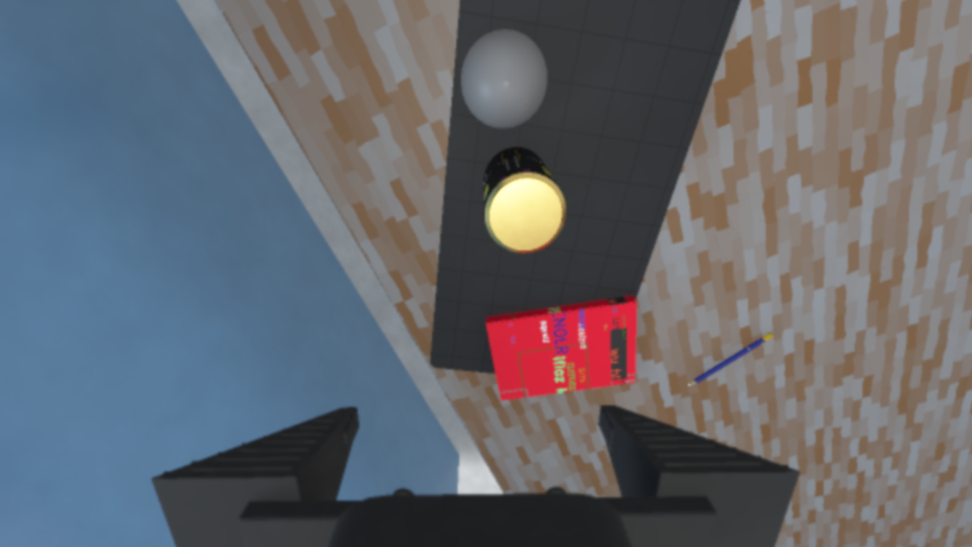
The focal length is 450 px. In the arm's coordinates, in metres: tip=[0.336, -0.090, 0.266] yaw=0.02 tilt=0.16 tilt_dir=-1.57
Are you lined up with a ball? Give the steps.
Ball: at (503, 78)
Where the gripper would land: (478, 175)
Offset right in the picture ≈ 0.020 m
Offset up in the picture ≈ 0.090 m
Picture right, in the arm's axes = (cos(yaw), sin(yaw)) = (cos(0.02), sin(0.02)) = (1.000, 0.020)
Picture up, in the arm's axes = (-sin(yaw), cos(yaw)) = (-0.020, 1.000)
Move = offset right · picture right + offset up · picture up = 0.020 · (1.000, 0.020) + 0.090 · (-0.020, 1.000) = (0.018, 0.090) m
Target = tip + move = (0.336, -0.090) + (0.018, 0.090) = (0.354, 0.000) m
Distance to move = √(0.018² + 0.090²) = 0.092 m
Lined up (within 0.02 m)? 0.092 ≥ 0.02, so no
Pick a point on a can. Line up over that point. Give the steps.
Can: at (521, 200)
Where the gripper would land: (478, 175)
Offset right in the picture ≈ 0.033 m
Offset up in the picture ≈ 0.007 m, ignoring height (the point only appears below the landing spot because of the viewpoint)
Picture right, in the arm's axes = (cos(yaw), sin(yaw)) = (cos(0.02), sin(0.02)) = (1.000, 0.020)
Picture up, in the arm's axes = (-sin(yaw), cos(yaw)) = (-0.020, 1.000)
Move = offset right · picture right + offset up · picture up = 0.033 · (1.000, 0.020) + 0.007 · (-0.020, 1.000) = (0.033, 0.008) m
Target = tip + move = (0.336, -0.090) + (0.033, 0.008) = (0.369, -0.082) m
Distance to move = √(0.033² + 0.008²) = 0.034 m
Lined up to begin with (within 0.02 m)? 0.034 ≥ 0.02, so no
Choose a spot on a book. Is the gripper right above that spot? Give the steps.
Book: at (564, 347)
Where the gripper would land: (478, 175)
Offset right in the picture ≈ 0.106 m
Offset up in the picture ≈ -0.205 m
Picture right, in the arm's axes = (cos(yaw), sin(yaw)) = (cos(0.02), sin(0.02)) = (1.000, 0.020)
Picture up, in the arm's axes = (-sin(yaw), cos(yaw)) = (-0.020, 1.000)
Move = offset right · picture right + offset up · picture up = 0.106 · (1.000, 0.020) + (-0.205) · (-0.020, 1.000) = (0.110, -0.203) m
Target = tip + move = (0.336, -0.090) + (0.110, -0.203) = (0.446, -0.293) m
Distance to move = √(0.110² + (-0.203)²) = 0.231 m
Lined up (within 0.02 m)? 0.231 ≥ 0.02, so no
